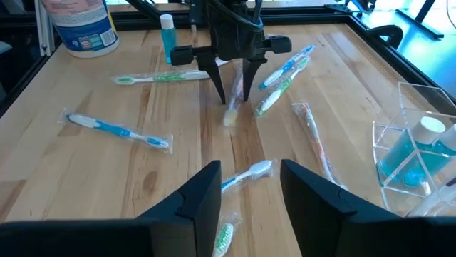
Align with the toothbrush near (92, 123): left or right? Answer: Left, as far as I can tell.
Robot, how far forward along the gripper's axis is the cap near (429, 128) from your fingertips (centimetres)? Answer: Something like 12.0 cm.
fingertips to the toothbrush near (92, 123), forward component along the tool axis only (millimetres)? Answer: I'd say 230 mm.
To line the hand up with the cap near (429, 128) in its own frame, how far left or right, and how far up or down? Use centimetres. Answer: It's 18.9 cm right and 2.5 cm down.
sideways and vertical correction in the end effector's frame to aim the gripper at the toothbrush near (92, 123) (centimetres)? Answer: Go 22.2 cm left and 6.0 cm down.
